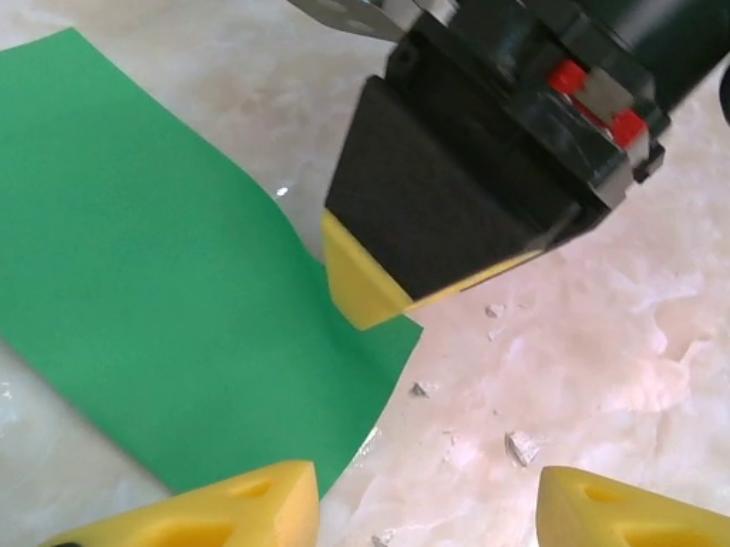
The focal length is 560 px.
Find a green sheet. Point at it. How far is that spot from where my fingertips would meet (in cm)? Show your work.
Where the fingertips would meet: at (429, 491), depth ≈ 9.4 cm
Green sheet: at (144, 275), depth ≈ 19.6 cm
Forward = object depth - fingertip depth = 19.6 - 9.4 = 10.2 cm
Right of the fingertips ≈ -9.9 cm
Down from the fingertips ≈ -3.8 cm
Distance = sqrt(forward^2 + right^2 + down^2) = sqrt(10.2^2 + (-9.9)^2 + (-3.8)^2) = 14.7 cm
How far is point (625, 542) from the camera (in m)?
0.066
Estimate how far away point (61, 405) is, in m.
0.170
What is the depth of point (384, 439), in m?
0.198
